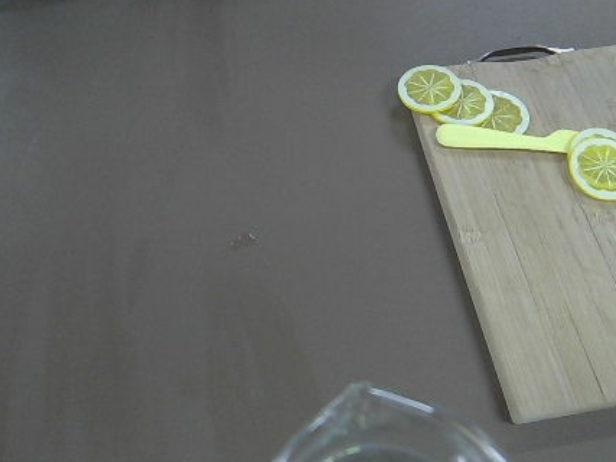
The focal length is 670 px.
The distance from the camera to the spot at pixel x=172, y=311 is 0.52 meters.
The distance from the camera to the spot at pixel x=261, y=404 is 0.48 meters.
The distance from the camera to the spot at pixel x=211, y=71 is 0.65 meters.
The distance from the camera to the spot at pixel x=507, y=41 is 0.67 meters.
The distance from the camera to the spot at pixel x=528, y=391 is 0.47 meters.
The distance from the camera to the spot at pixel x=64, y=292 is 0.53 meters.
